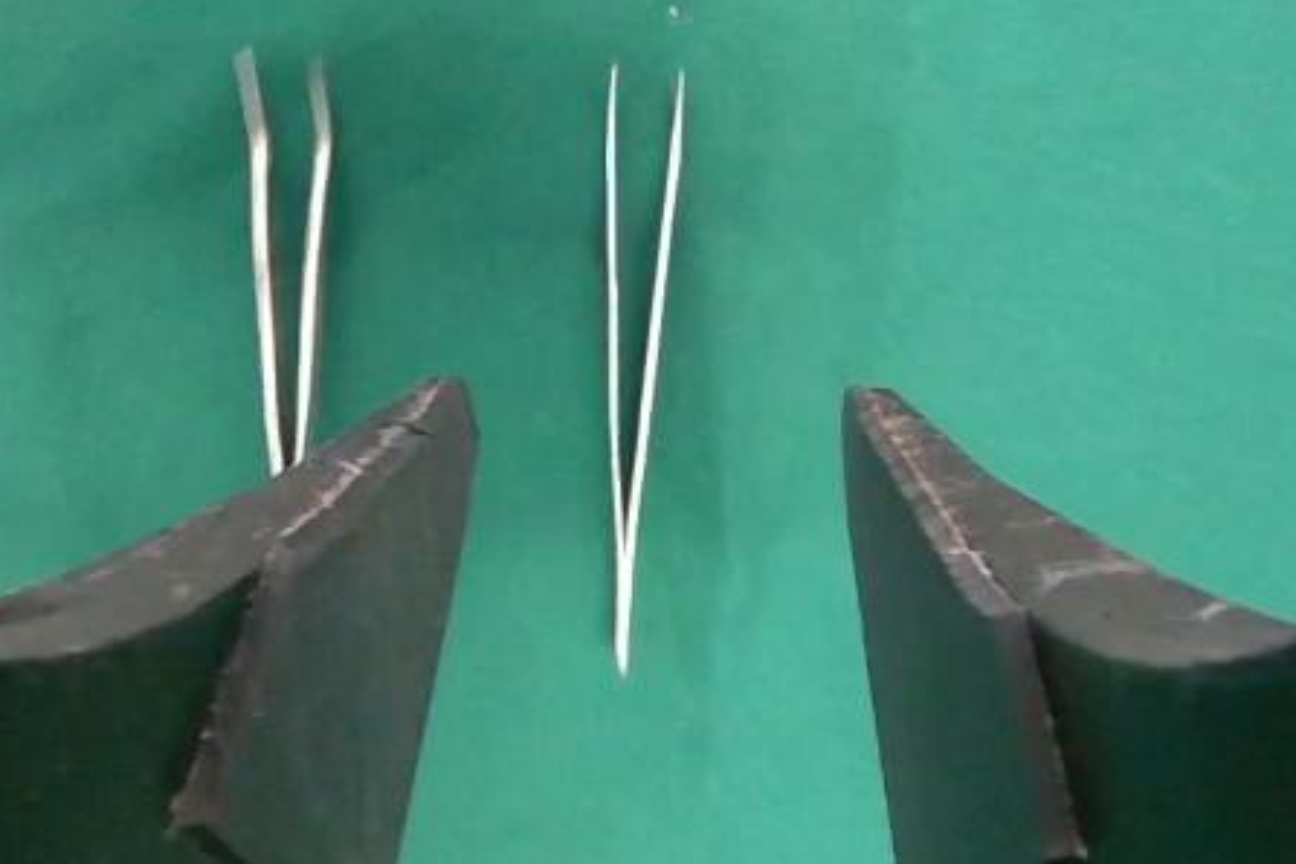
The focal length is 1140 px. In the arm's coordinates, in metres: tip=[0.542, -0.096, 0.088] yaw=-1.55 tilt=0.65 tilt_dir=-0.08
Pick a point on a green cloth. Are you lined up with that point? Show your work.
Green cloth: pixel (1158, 47)
Spot straight below the gripper: (642, 292)
Offset right in the image ≈ 0.093 m
Offset up in the image ≈ 0.044 m
Image right, in the arm's axes = (cos(yaw), sin(yaw)) = (cos(-1.55), sin(-1.55)) = (0.021, -1.000)
Image up, in the arm's axes = (-sin(yaw), cos(yaw)) = (1.000, 0.021)
Move = offset right × image right + offset up × image up = 0.093 × (0.021, -1.000) + 0.044 × (1.000, 0.021) = (0.046, -0.092) m
Goal = tip + move = (0.542, -0.096) + (0.046, -0.092) = (0.588, -0.188) m
Length of the move = √(0.046² + (-0.092)²) = 0.103 m
Lined up (within 0.02 m)? 0.103 ≥ 0.02, so no
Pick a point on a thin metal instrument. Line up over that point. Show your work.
Thin metal instrument: pixel (288, 418)
Spot straight below the gripper: (642, 292)
Offset right in the image ≈ -0.068 m
Offset up in the image ≈ -0.025 m
Image right, in the arm's axes = (cos(yaw), sin(yaw)) = (cos(-1.55), sin(-1.55)) = (0.021, -1.000)
Image up, in the arm's axes = (-sin(yaw), cos(yaw)) = (1.000, 0.021)
Move = offset right × image right + offset up × image up = -0.068 × (0.021, -1.000) + (-0.025) × (1.000, 0.021) = (-0.026, 0.067) m
Goal = tip + move = (0.542, -0.096) + (-0.026, 0.067) = (0.516, -0.029) m
Length of the move = √((-0.026)² + 0.067²) = 0.072 m
Lined up before the move (within 0.02 m)? 0.072 ≥ 0.02, so no
